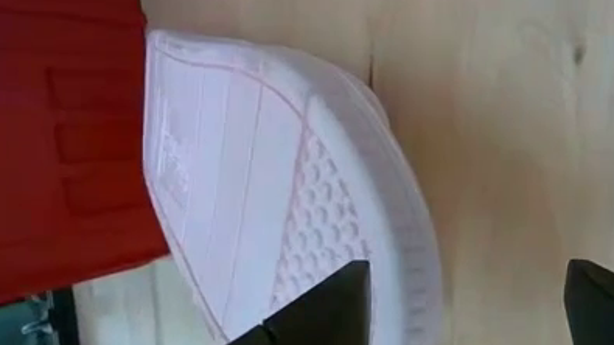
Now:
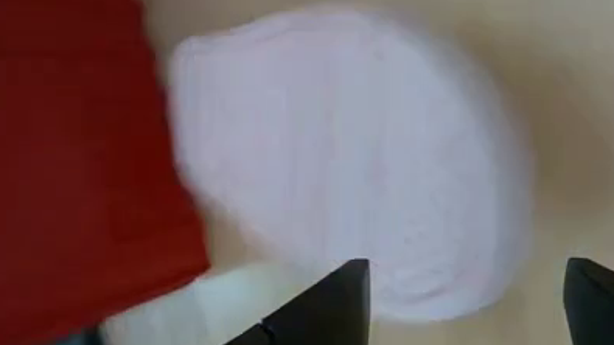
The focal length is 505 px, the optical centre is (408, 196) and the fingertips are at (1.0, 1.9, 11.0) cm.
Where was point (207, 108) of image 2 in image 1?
[163, 110]
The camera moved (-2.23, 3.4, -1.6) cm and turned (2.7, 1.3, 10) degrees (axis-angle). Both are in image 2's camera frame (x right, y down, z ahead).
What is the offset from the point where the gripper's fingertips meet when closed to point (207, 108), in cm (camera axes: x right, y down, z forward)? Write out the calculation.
Match in image 1: (163, 110)
Lens distortion: small
Corrected for the turn = (163, 110) rotated by (-2.7, -1.3, -10) degrees = (141, 178)
Disparity in y = 178 - 108 = 70 px
Pixels from centre = 178 - 196 = -18 px
Depth = (focal length · move down - pixels from centre · move ahead) / disparity = (505 · 3.4 - (-18) · (-1.6)) / 70 = (1717 - 28.8) / 70 = 1688.2 / 70 = 24.1 cm
Right of the camera = (x - centre x) · depth / focal length = (207 - 408) · 24.1 / 505 = -9.6 cm
Down from the camera = (y - centre y) · depth / focal length = (108 - 196) · 24.1 / 505 = -4.2 cm
Offset = (right, down, depth) - fingertips = (-9.6, -4.2, 24.1) - (1.0, 1.9, 11.0) = (-10.6, -6.1, 13.1) cm
Between the fingers? no
